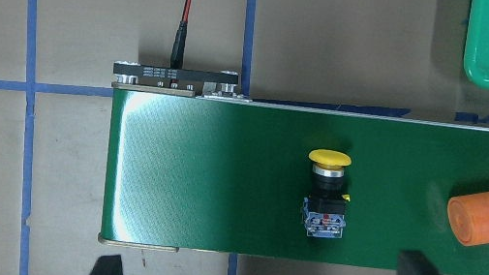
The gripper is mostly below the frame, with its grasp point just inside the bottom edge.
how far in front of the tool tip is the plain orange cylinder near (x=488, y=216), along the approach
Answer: Along where the gripper points, the separation between its tips and the plain orange cylinder near (x=488, y=216) is 9.8 inches.
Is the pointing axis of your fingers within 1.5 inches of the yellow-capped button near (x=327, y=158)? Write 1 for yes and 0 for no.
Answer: 0
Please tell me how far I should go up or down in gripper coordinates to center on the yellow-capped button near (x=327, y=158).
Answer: In the tool frame, the vertical correction needed to align with the yellow-capped button near (x=327, y=158) is 1.0 inches down.
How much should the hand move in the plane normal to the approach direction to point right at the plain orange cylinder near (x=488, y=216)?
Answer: The alignment correction needed for the plain orange cylinder near (x=488, y=216) in the tool frame is 9.2 inches to the right and 3.0 inches down.
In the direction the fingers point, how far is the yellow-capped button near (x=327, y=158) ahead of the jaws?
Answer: The yellow-capped button near (x=327, y=158) lies ahead of the gripper tips, along the gripper axis, by 10.4 inches.
